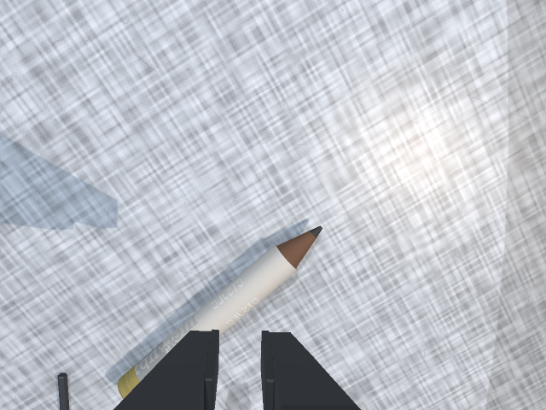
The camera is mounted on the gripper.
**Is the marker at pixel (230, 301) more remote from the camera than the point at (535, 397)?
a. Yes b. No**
b

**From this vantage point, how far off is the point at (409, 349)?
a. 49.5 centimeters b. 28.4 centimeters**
b

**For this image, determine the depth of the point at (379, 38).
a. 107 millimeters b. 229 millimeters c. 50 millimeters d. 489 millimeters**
b

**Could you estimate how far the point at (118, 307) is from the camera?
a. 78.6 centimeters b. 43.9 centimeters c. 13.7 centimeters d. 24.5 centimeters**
d

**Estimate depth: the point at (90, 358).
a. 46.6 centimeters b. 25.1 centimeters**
b

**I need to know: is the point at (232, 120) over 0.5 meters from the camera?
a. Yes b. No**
b

